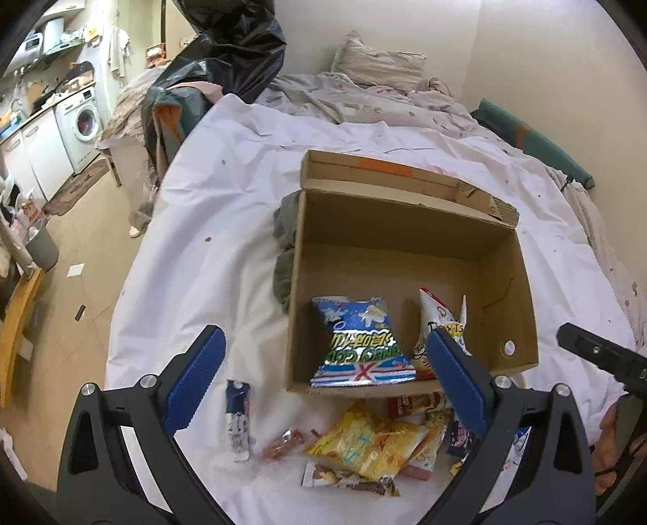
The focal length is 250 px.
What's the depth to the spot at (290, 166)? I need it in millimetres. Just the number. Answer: 503
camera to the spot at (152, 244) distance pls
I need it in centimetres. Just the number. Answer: 29.6
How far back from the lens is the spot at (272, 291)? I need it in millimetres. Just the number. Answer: 317
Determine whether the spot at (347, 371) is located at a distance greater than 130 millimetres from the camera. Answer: Yes
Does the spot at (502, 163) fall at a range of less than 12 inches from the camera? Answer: No
